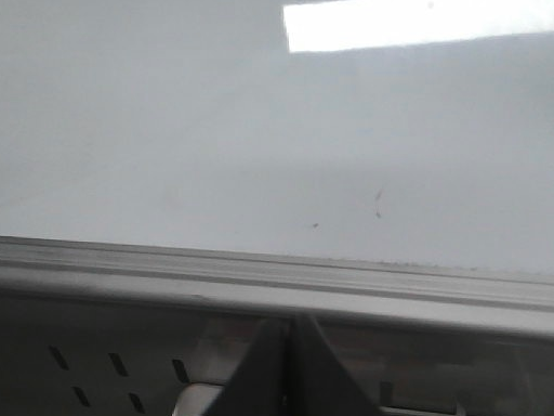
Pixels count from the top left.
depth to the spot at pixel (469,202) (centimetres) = 19.2
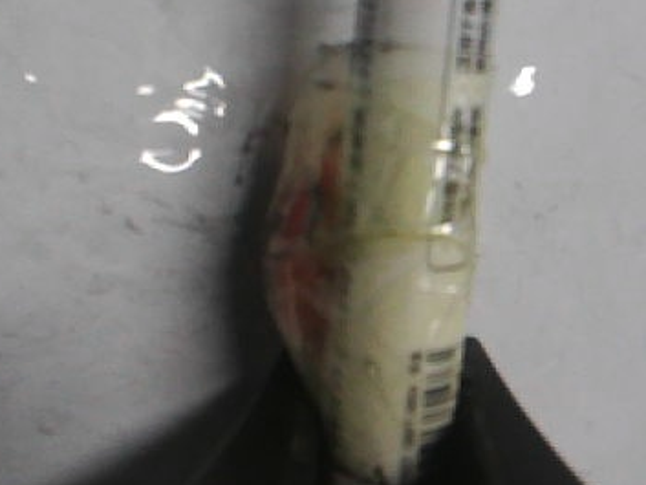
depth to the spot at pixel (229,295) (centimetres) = 10.7
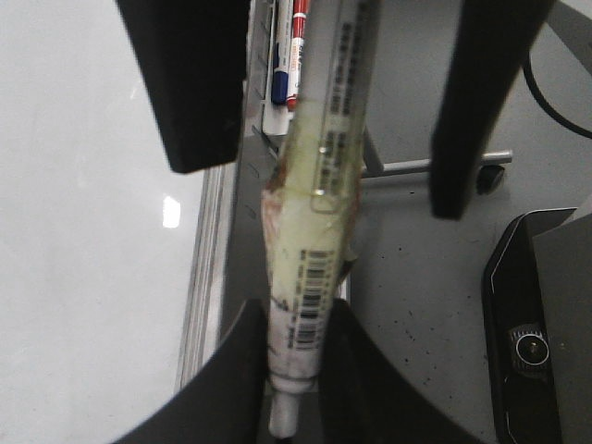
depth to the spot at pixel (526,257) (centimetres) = 91.0
